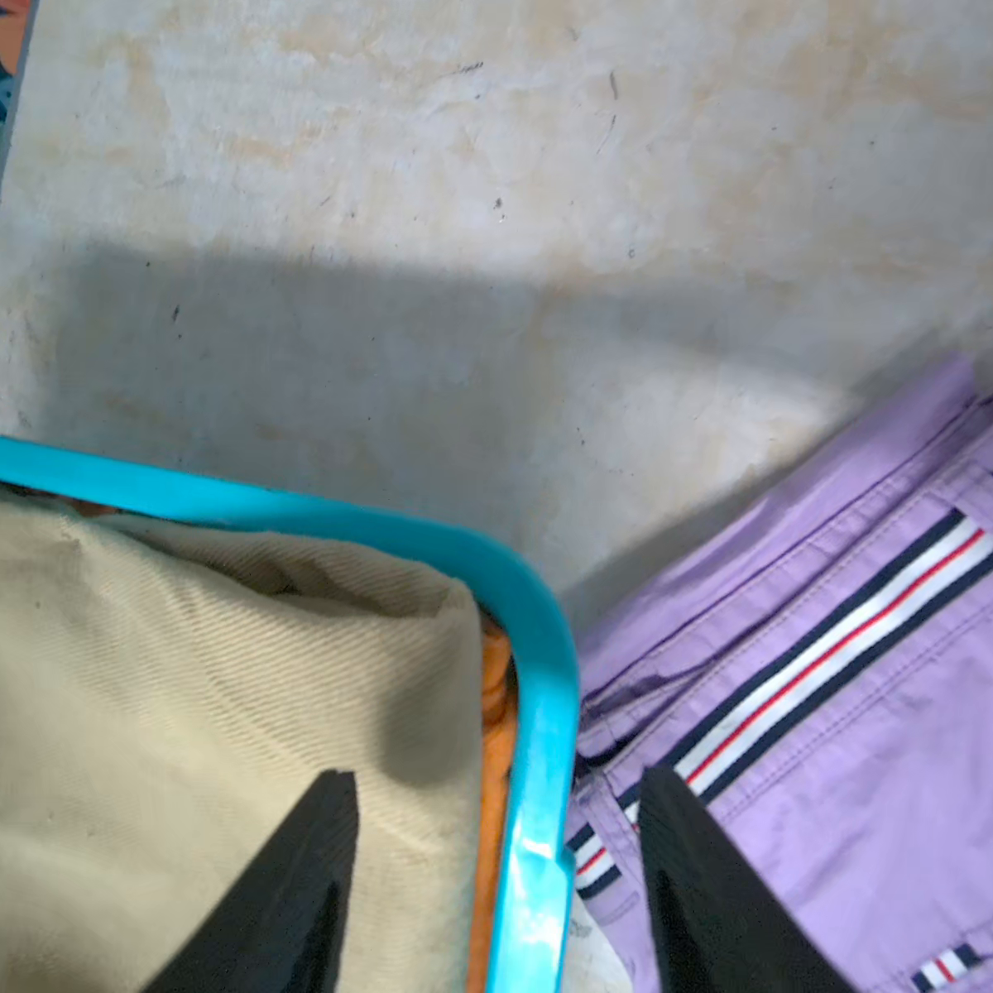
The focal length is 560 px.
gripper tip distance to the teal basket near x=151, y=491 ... 12 cm
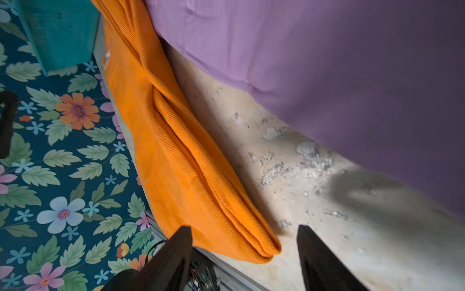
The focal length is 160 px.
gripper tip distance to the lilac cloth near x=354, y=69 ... 10 cm
